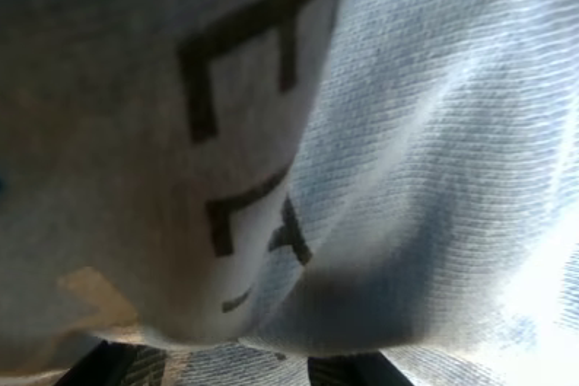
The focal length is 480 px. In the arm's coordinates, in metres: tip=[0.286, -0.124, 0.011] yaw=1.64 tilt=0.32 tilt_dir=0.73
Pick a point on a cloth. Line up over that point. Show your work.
Cloth: pixel (414, 207)
Where the gripper would land: (234, 324)
Offset right in the picture ≈ 0.030 m
Offset up in the picture ≈ 0.029 m
Picture right, in the arm's axes = (cos(yaw), sin(yaw)) = (cos(1.64), sin(1.64)) = (-0.069, 0.998)
Picture up, in the arm's axes = (-sin(yaw), cos(yaw)) = (-0.998, -0.069)
Move = offset right × picture right + offset up × picture up = 0.030 × (-0.069, 0.998) + 0.029 × (-0.998, -0.069) = (-0.031, 0.028) m
New position = tip + move = (0.286, -0.124) + (-0.031, 0.028) = (0.255, -0.096) m
Distance to move = √((-0.031)² + 0.028²) = 0.042 m
Lined up already (within 0.02 m)? 0.042 ≥ 0.02, so no
